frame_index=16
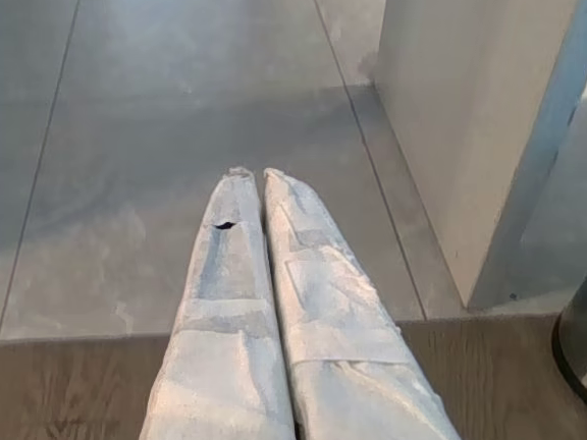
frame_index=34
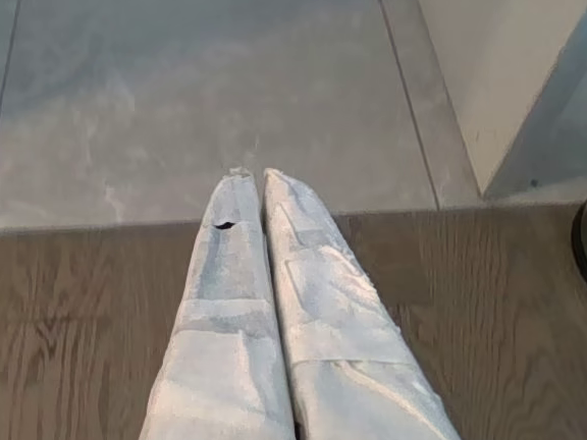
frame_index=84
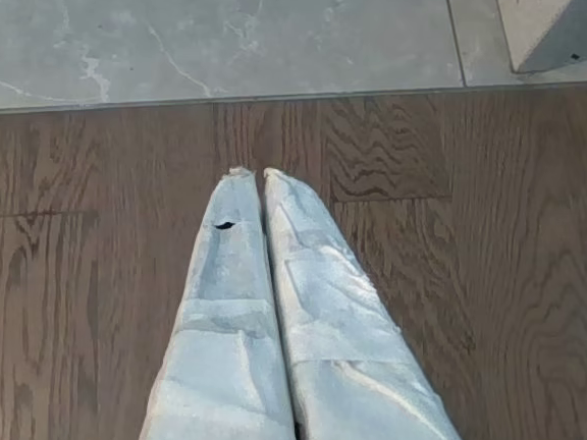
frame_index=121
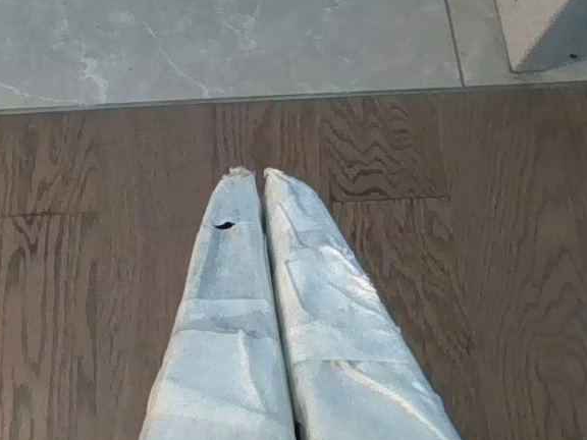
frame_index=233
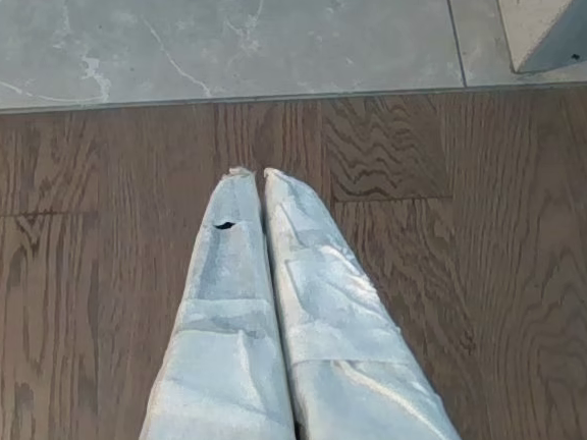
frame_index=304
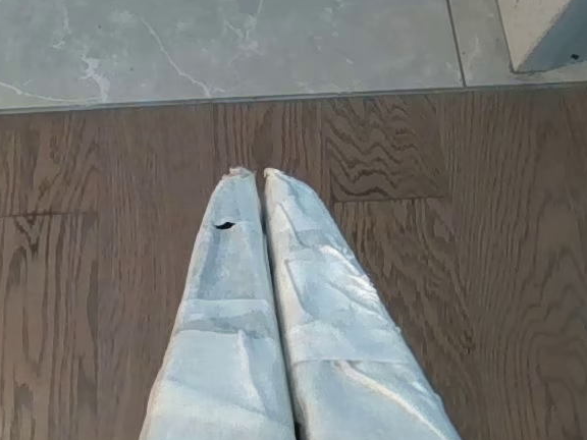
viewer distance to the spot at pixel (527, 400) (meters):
0.710
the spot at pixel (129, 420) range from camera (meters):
0.649
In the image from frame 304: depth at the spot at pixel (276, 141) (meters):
0.777
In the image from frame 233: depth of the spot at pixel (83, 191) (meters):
0.727
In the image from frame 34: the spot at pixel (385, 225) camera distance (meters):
0.905
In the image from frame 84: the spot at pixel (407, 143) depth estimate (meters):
0.794
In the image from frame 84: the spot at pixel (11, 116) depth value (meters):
0.747
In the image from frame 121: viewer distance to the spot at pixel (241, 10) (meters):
0.833
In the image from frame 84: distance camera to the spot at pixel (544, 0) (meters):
0.755
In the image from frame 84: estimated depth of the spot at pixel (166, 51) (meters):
0.801
